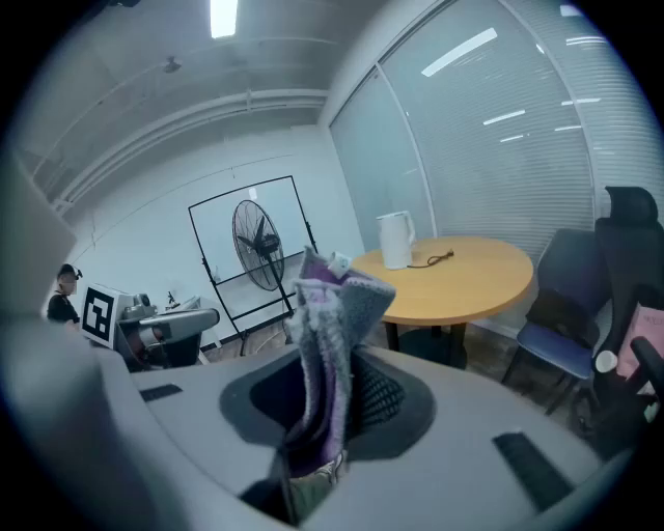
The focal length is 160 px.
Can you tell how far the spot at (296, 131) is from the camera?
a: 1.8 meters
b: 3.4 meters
a: 1.8 meters
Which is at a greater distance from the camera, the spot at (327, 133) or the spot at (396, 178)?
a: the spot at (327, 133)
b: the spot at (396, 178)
a: the spot at (327, 133)
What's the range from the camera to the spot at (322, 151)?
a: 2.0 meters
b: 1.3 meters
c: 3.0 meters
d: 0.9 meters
a: 2.0 meters
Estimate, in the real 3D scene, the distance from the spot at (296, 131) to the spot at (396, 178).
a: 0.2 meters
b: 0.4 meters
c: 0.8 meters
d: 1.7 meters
d: 1.7 meters
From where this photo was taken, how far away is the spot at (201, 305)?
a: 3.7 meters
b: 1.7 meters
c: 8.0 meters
b: 1.7 meters
